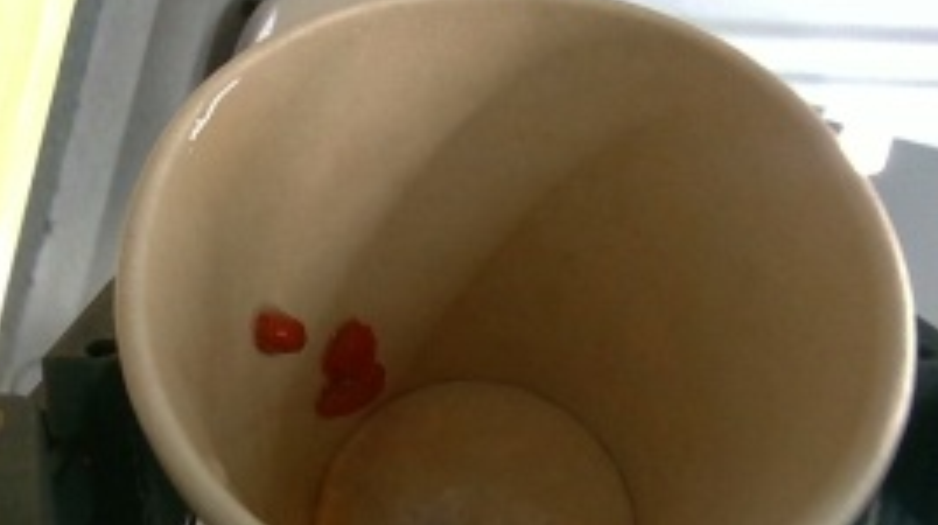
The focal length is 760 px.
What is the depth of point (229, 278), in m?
0.091
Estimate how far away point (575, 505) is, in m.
0.133
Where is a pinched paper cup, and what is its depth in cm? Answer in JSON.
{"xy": [519, 309], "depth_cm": 14.3}
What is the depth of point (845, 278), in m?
0.075
